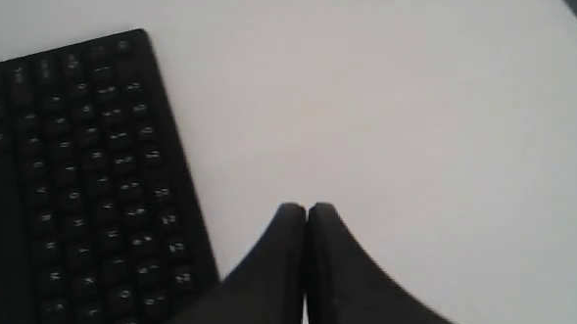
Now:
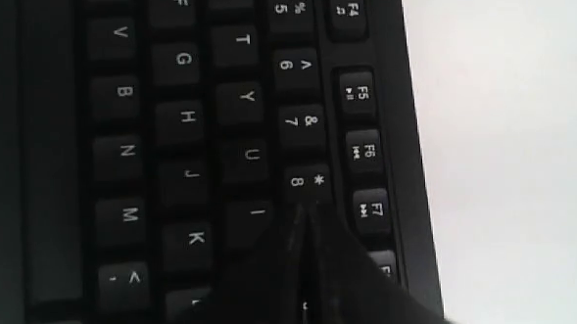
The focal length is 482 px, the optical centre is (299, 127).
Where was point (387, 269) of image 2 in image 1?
[186, 273]
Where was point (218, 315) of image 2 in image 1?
on the gripper
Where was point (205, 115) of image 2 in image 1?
[88, 221]
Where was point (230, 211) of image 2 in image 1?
[104, 263]
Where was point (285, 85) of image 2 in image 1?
[126, 197]
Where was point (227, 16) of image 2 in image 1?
[95, 172]
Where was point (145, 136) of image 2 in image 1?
[59, 237]
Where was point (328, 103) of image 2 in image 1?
[150, 201]
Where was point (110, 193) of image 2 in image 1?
[43, 268]
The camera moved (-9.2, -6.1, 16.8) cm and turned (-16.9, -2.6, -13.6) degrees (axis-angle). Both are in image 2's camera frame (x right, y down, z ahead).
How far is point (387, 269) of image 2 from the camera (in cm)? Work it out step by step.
In image 1: (186, 273)
Lens distortion: small
Without the rotation = (186, 273) rotated by (16.9, 2.6, 13.6) degrees = (199, 101)
Parallax in x = 199 - 387 = -188 px
Pixels from centre = 199 - 299 = -100 px
Depth = (focal length * move right - pixels from centre * move ahead) / parallax = (482 * (-9.2) - (-100) * 16.8) / (-188) = (-4434.4 - (-1680)) / (-188) = -2754.4 / (-188) = 14.7 cm
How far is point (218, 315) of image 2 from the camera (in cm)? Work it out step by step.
In image 1: it moves with the camera, so can't triangulate
Estimated depth ≈ 6.6 cm
